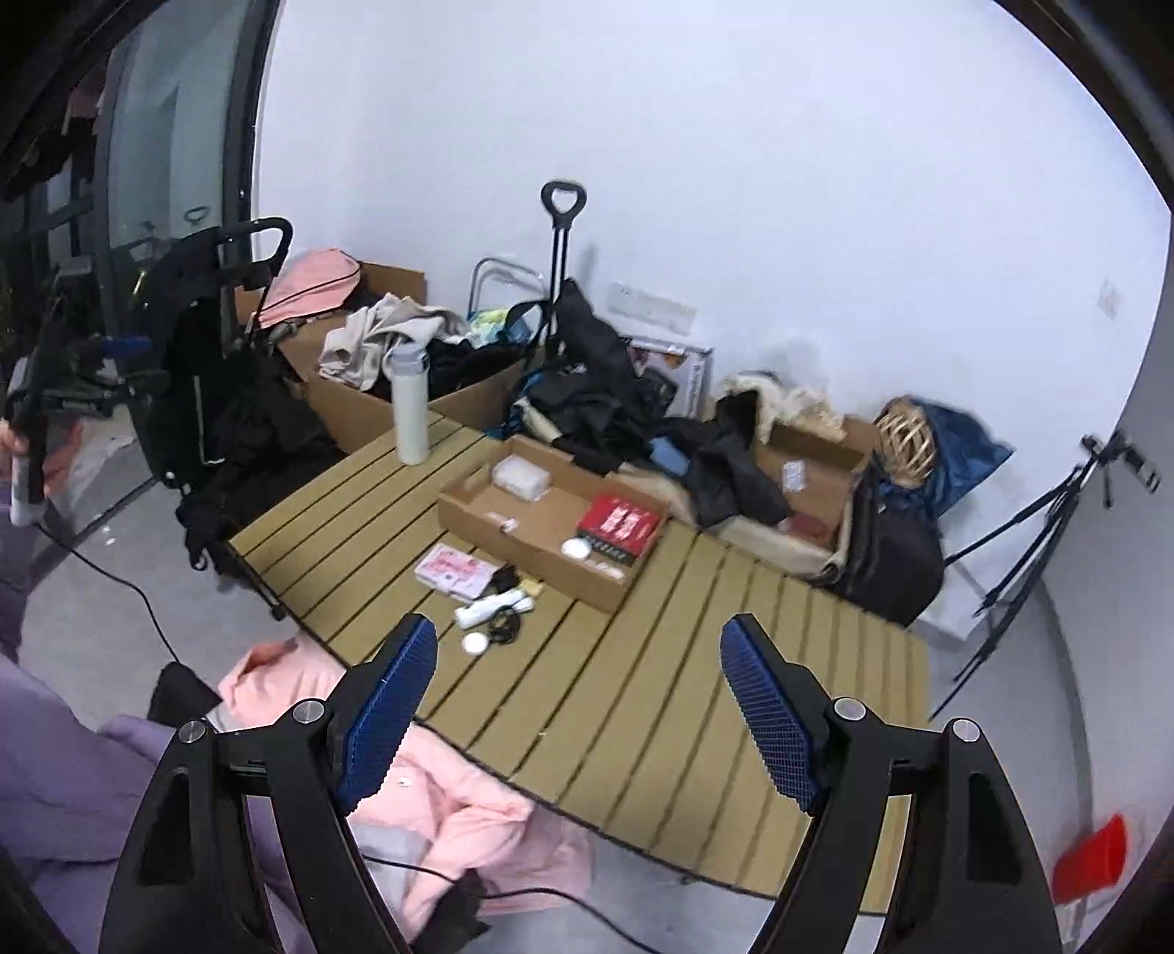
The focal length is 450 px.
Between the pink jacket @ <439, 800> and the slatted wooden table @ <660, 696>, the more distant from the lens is the slatted wooden table.
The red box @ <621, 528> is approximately eleven centimetres in width.
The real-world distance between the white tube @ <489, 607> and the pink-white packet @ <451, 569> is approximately nine centimetres.
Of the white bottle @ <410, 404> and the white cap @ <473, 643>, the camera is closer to the white cap.
